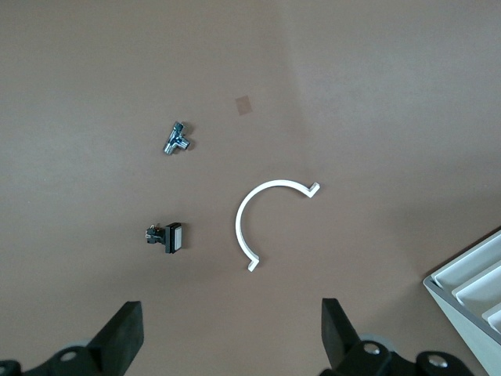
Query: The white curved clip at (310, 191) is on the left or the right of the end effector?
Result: right
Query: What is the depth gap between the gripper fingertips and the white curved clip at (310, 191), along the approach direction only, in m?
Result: around 0.37 meters
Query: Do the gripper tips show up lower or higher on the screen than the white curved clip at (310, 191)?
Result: lower
